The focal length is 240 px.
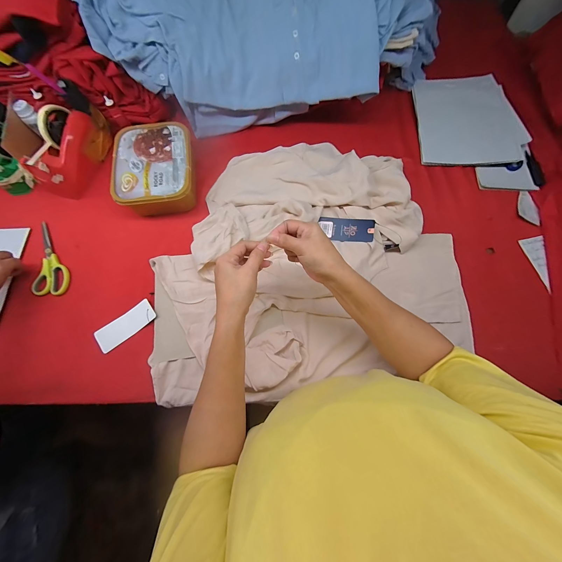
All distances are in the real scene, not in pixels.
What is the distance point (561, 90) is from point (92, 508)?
2161 millimetres

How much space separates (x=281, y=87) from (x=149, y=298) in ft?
1.767

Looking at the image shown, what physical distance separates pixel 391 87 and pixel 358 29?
0.823 feet

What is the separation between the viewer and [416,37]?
0.488 metres

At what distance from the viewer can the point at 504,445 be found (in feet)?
0.578

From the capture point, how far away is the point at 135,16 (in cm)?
45.1

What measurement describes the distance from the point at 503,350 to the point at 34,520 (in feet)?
5.089

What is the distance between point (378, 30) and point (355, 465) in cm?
68.7

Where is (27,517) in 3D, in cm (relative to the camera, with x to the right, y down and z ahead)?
(-90.2, 84.1, 84.0)

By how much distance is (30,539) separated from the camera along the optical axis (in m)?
0.838

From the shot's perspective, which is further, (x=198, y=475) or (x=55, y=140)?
(x=55, y=140)

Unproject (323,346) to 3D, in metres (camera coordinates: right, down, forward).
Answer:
(0.081, 0.125, 0.450)

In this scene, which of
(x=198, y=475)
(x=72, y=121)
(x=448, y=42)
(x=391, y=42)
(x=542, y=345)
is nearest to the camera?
(x=198, y=475)

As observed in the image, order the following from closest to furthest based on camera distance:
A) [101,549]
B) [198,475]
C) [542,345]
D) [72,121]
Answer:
1. [198,475]
2. [542,345]
3. [72,121]
4. [101,549]

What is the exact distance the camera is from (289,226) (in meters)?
0.353

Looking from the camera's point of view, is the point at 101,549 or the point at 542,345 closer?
the point at 542,345

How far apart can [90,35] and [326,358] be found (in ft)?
2.559

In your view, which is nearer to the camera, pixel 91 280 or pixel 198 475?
pixel 198 475

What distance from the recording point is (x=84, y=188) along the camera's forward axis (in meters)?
0.572

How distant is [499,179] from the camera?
570 millimetres

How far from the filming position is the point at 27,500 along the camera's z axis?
854 millimetres

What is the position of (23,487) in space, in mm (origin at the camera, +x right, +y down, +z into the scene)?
(-917, 737, 843)

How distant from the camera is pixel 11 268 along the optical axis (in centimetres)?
45.1
